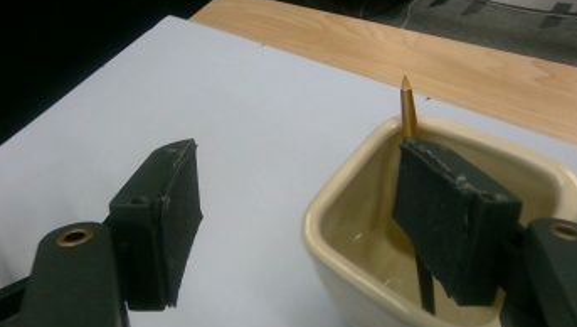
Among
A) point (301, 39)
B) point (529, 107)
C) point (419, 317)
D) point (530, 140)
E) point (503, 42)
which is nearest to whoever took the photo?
point (419, 317)

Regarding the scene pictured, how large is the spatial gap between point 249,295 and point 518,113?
10.30 inches

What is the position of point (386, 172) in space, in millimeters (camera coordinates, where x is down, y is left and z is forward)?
(5, -48, 183)

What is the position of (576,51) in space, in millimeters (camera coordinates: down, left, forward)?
(-353, -908, 1204)

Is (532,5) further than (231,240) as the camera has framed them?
Yes

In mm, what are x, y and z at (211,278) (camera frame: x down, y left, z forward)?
(84, 57, 262)

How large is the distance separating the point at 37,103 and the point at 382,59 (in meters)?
0.761

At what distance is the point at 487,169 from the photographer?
15.7 cm

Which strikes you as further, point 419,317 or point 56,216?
point 56,216

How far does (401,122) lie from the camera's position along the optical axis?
16.7cm

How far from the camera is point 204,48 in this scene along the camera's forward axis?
0.453 m

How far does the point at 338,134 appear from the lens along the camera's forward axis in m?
0.316

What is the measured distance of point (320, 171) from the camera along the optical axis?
0.297 meters

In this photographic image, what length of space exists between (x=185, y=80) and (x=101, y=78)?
13.4 centimetres

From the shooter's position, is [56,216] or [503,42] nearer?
[56,216]

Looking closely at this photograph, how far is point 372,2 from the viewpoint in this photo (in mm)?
1545

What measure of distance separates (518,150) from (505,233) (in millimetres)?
84

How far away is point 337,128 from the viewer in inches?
12.61

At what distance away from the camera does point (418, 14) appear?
1519 mm

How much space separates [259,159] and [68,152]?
23.0cm

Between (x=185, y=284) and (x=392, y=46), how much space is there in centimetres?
31.6

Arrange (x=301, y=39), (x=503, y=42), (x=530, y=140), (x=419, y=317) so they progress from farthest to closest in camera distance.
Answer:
(x=503, y=42)
(x=301, y=39)
(x=530, y=140)
(x=419, y=317)

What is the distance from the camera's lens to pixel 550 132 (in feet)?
0.963
